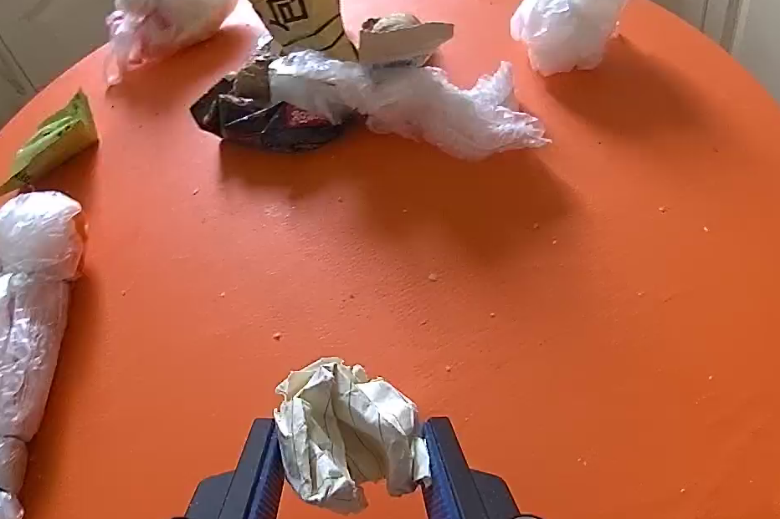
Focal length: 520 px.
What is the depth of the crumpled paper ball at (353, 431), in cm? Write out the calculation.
Real size ≈ 3.2 cm
Opposite edges: (280, 450), (420, 415)
Size in the image = √((420 − 280)² + (450 − 415)²) = 144 px
Distance from the camera = focal length × real size / size in the image = 520 × 3.2 / 144 = 11.6 cm
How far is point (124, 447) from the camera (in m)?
0.17
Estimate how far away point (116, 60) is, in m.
0.32
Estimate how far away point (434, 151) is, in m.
0.22
